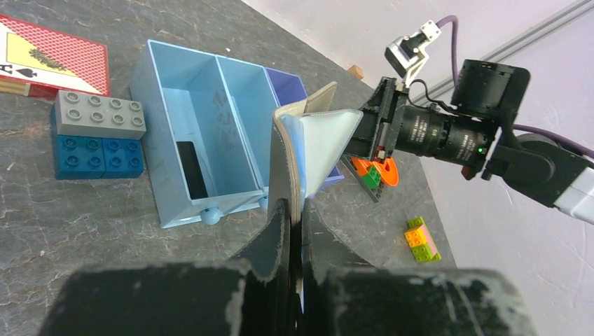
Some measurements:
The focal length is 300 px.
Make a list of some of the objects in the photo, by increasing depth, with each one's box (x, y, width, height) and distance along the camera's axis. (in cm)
1. blue toy brick: [53, 134, 52, 46]; 24.3 cm
2. gray toy brick: [55, 90, 91, 49]; 24.4 cm
3. red playing card box: [0, 14, 110, 88]; 25.6 cm
4. blue toy brick: [102, 138, 42, 41]; 27.3 cm
5. light blue plastic bin: [130, 40, 147, 188]; 32.6 cm
6. black rectangular object: [177, 141, 31, 59]; 32.9 cm
7. purple plastic bin: [265, 68, 79, 122]; 45.2 cm
8. green toy brick: [411, 244, 26, 18]; 60.6 cm
9. yellow green toy brick: [404, 227, 23, 21]; 61.3 cm

